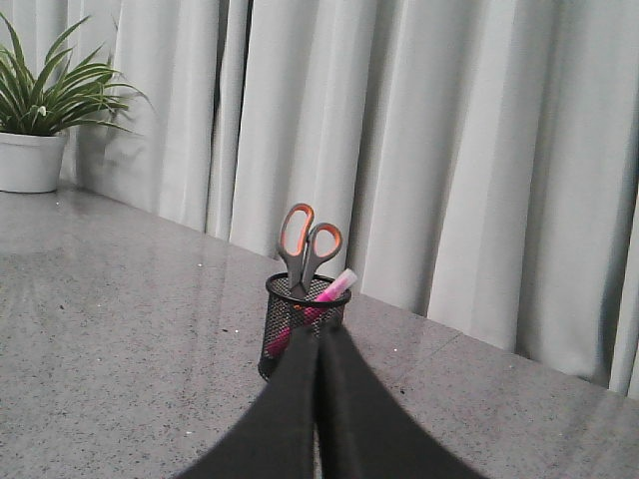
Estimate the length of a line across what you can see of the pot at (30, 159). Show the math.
Physical size ~ 12.6 cm
Edges: (31, 191), (33, 135)
Apparent size = sqrt((33 - 31)**2 + (191 - 135)**2) = 56 px
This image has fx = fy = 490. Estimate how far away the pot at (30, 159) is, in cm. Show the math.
Depth = focal length * physical size / apparent size = 490 * 12.6 / 56 = 110.2 cm
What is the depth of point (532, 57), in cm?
63.2
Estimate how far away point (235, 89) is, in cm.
91.3
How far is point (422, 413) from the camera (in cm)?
48.3
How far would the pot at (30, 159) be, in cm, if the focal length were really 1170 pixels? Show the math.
Depth = focal length * physical size / apparent size = 1170 * 12.6 / 56 = 263.2 cm
